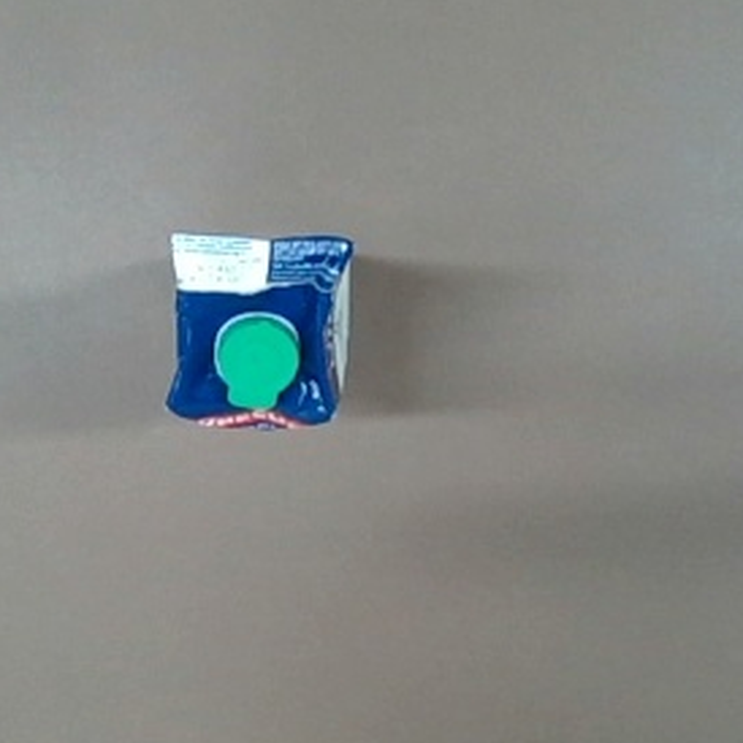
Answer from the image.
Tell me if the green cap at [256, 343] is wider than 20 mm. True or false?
true
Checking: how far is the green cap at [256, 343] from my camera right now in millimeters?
402 mm
